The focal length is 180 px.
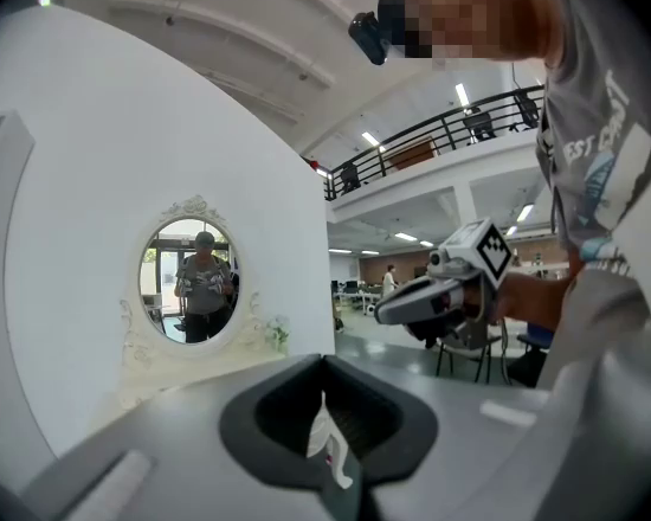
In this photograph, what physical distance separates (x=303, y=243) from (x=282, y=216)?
8.96 inches

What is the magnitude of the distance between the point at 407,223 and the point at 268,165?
3712 millimetres

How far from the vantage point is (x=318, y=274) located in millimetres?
1247

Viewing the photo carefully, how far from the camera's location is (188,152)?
0.668m

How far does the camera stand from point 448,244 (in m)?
0.239

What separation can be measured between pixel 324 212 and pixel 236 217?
0.724m

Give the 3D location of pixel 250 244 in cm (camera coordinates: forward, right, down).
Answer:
(87.7, -38.8, -8.5)

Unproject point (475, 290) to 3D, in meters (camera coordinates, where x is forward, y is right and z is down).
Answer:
(0.186, 0.188, 0.036)

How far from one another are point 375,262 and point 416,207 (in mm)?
3104

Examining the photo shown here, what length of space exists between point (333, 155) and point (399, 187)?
3.514 meters

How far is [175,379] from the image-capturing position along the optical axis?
493 mm

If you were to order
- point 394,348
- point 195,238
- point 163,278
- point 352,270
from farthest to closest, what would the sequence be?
point 352,270 → point 394,348 → point 195,238 → point 163,278

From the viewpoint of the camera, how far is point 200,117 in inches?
28.04

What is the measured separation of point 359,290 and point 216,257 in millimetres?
5188

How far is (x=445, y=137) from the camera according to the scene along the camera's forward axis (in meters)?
2.254

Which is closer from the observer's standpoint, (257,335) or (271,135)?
(257,335)

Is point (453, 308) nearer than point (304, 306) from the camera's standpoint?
Yes

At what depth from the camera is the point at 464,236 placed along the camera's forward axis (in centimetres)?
21.8

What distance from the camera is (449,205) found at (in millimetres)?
2717

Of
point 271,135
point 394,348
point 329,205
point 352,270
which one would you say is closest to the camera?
point 271,135

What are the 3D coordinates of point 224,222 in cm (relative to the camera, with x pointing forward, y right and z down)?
(77.9, -48.6, -18.9)

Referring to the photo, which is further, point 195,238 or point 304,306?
point 304,306

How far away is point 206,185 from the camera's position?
0.729m
